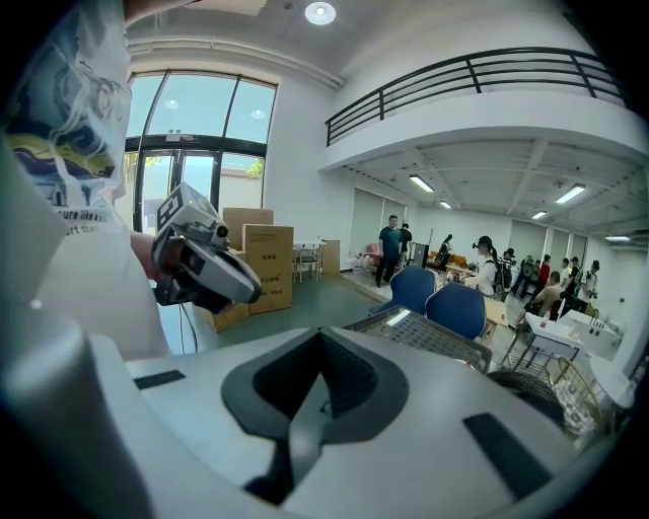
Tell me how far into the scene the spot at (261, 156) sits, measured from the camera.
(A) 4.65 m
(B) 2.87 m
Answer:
B
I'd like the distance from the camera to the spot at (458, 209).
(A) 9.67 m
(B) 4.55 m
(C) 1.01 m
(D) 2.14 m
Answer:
B
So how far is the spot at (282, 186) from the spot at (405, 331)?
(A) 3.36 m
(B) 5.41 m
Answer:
A
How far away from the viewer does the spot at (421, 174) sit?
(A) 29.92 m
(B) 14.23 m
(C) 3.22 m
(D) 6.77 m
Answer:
C
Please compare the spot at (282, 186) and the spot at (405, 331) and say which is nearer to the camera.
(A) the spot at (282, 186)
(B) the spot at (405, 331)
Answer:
B
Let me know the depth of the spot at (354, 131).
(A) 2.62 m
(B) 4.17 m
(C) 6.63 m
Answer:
A
